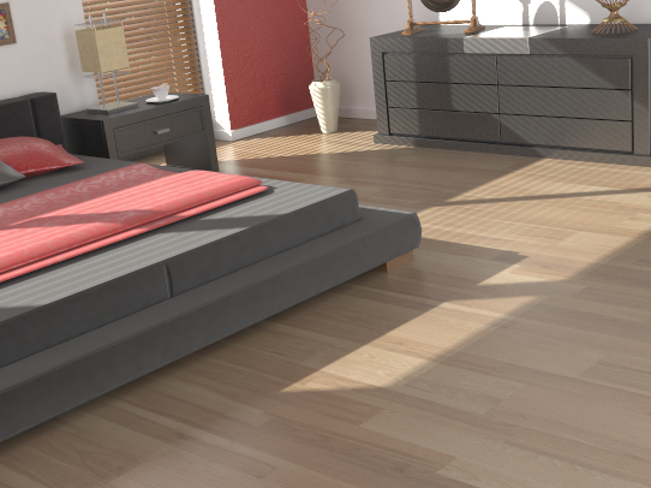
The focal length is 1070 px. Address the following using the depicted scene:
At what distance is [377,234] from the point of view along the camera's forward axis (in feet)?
12.7

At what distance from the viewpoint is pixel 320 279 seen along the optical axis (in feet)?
12.0

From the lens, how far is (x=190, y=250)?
3444 mm

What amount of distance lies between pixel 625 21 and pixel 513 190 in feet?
3.67

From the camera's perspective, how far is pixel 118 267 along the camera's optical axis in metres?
3.35

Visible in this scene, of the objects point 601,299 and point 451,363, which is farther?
point 601,299

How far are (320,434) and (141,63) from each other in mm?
4041

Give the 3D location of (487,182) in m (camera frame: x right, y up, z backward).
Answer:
(0.78, 0.30, -5.11)

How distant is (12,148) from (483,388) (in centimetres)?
272

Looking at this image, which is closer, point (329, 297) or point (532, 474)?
point (532, 474)

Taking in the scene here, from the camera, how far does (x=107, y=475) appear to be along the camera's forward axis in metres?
2.70

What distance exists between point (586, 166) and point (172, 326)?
2.71 meters

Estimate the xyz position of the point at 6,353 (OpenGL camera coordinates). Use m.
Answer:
(-0.89, -0.31, -2.99)

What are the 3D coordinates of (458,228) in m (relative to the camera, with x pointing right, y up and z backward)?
(0.55, 0.06, -4.42)

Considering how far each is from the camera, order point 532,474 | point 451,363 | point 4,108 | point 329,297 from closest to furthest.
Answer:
point 532,474
point 451,363
point 329,297
point 4,108

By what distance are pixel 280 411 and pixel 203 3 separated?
13.5 ft

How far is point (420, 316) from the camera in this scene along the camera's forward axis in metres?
3.52

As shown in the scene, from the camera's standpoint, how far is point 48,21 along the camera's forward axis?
5.56 metres

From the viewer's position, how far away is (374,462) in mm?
2620

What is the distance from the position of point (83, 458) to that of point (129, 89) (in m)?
3.85

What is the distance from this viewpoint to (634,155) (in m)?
5.10

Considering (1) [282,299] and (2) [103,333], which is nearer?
(2) [103,333]

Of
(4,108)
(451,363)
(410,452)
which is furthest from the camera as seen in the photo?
(4,108)
